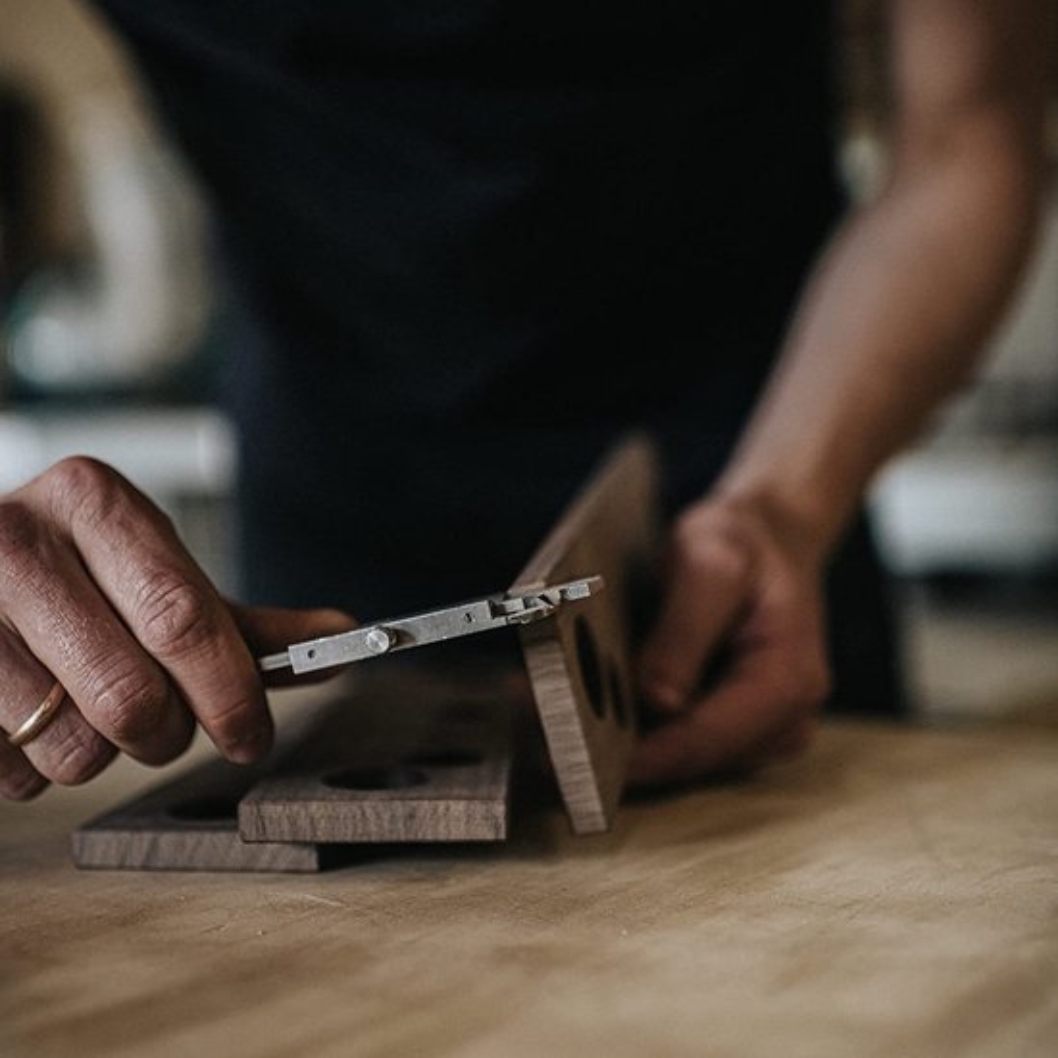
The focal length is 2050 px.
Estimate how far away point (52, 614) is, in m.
0.530
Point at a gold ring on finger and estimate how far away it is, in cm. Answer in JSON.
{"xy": [39, 716], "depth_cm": 53.8}
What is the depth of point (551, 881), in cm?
52.8
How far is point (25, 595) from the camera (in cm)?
53.1
